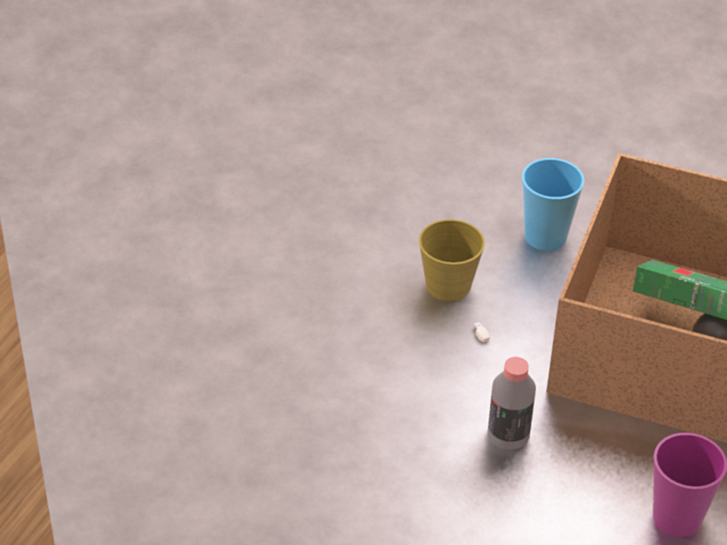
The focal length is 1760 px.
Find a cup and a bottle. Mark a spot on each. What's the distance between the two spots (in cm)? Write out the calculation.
Cup: at (689, 470), depth ≈ 212.4 cm
Bottle: at (512, 405), depth ≈ 215.3 cm
Offset across the image ≈ 22.5 cm
Depth offset = 215.3 − 212.4 = 2.9 cm
Distance = √(offset across the image² + depth offset²) = √(22.5² + 2.9²) = 22.7 cm
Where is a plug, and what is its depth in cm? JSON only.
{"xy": [482, 332], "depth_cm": 234.3}
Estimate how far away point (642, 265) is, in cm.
233.7
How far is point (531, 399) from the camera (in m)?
2.158
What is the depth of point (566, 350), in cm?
221.8
